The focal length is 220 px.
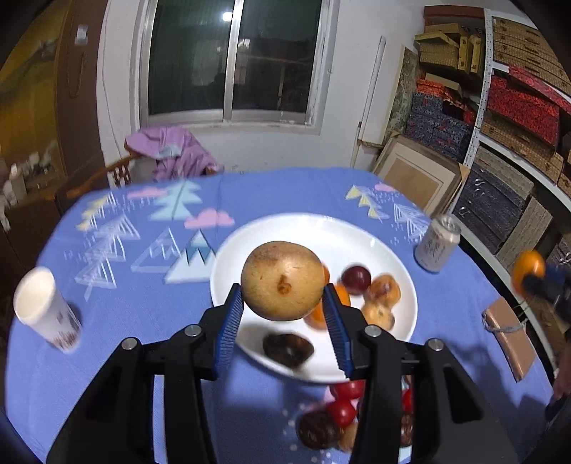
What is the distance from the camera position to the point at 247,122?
3.937ft

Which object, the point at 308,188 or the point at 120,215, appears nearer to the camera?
the point at 120,215

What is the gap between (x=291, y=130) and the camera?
125.9 centimetres

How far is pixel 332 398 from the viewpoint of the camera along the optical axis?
16.8cm

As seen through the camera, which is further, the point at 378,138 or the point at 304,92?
the point at 378,138

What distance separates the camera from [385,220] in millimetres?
437

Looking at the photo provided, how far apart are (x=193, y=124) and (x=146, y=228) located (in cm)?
109.1

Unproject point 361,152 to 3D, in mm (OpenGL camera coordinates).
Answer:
(567, 593, -1421)

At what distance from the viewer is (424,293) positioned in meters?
0.286

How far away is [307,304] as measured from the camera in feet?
0.352

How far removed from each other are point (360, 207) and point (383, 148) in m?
1.242

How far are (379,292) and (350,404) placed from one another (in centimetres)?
13.3

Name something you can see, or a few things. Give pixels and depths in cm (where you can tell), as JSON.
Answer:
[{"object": "brown pouch", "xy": [510, 336]}, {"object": "big tan round fruit", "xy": [282, 278], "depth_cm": 10.4}, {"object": "paper cup", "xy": [46, 307]}, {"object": "white plate", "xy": [314, 232], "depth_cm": 34.5}, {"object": "purple garment", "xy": [171, 154], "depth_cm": 83.6}, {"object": "drink can", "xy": [437, 243], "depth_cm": 29.6}]

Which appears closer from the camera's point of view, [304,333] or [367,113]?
[304,333]

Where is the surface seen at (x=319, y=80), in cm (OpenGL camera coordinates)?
(23.7, 99.6, -114.3)

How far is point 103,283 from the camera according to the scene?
0.749 ft

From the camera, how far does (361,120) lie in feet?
4.230

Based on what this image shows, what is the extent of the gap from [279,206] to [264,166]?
3.287ft
